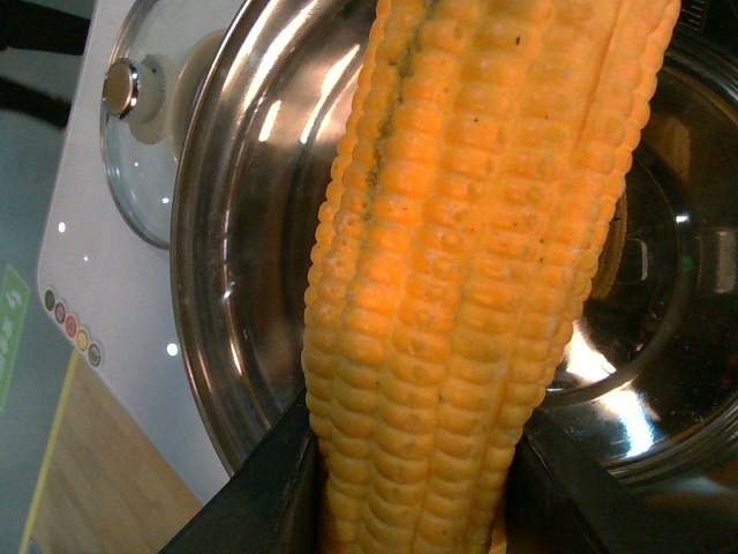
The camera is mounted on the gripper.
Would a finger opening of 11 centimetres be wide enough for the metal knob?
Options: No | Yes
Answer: Yes
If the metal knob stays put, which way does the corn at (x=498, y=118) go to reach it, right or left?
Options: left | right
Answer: left
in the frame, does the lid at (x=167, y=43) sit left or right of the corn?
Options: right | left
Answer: left
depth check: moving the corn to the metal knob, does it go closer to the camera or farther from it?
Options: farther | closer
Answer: farther
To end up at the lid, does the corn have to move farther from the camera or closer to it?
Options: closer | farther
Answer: farther
